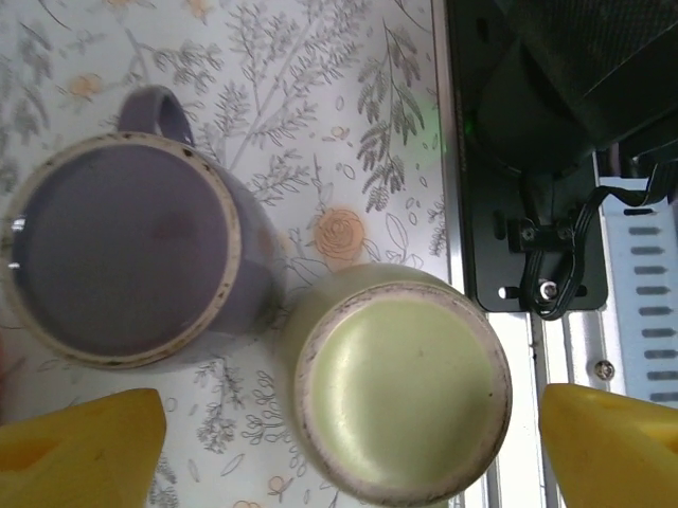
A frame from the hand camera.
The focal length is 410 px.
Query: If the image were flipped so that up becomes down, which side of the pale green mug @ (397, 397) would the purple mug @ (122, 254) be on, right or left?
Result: left
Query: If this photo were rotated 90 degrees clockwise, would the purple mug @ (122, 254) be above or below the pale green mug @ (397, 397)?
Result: above
